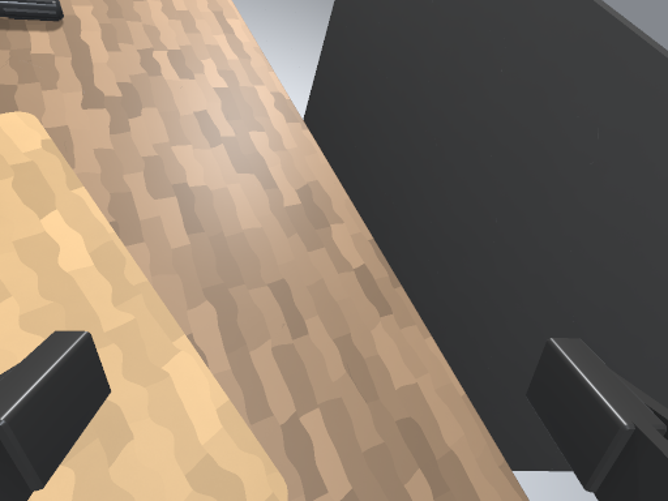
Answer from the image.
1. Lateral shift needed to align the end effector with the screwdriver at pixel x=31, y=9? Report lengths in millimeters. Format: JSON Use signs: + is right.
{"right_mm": -261}
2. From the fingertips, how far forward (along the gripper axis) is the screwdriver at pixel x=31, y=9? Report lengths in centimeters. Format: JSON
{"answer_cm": 31}
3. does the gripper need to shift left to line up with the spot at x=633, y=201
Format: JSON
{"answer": false}
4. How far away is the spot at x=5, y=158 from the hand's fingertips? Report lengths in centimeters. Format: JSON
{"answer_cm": 29}
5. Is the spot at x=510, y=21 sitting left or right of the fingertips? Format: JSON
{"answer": "right"}
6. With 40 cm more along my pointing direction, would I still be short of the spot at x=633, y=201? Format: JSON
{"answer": false}
